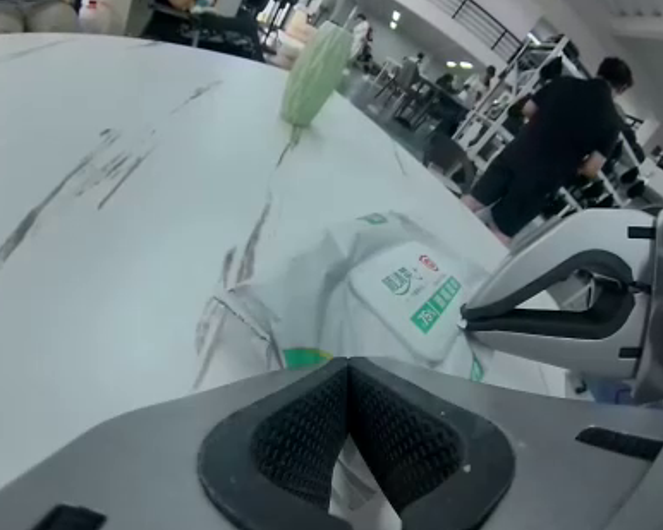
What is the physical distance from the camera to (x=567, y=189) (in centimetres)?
209.1

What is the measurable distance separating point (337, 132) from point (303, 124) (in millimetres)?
76

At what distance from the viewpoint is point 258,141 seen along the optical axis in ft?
0.76

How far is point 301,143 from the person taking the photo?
275 millimetres

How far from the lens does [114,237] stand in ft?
0.36

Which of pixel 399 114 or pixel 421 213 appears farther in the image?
pixel 399 114

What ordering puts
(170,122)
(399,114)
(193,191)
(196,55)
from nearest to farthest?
(193,191) < (170,122) < (196,55) < (399,114)

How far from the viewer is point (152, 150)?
0.15m

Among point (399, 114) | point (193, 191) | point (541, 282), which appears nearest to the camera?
point (541, 282)

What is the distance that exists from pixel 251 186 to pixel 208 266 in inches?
3.26

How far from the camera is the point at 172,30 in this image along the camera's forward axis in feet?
3.31

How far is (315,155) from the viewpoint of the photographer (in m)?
0.27

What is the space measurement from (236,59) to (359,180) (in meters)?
0.35

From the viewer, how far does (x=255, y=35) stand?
118.9 centimetres

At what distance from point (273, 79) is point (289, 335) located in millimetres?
457

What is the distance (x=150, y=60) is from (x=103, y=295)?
0.32 m

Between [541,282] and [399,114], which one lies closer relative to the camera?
[541,282]

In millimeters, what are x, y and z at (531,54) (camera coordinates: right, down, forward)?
(1930, -1974, 1590)

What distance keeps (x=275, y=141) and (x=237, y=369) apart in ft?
0.73

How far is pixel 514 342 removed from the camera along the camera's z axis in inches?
4.96

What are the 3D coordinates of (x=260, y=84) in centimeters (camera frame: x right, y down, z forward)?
(-11.3, -27.5, 33.5)

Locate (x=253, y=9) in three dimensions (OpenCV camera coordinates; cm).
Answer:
(-110.6, -339.2, 243.2)
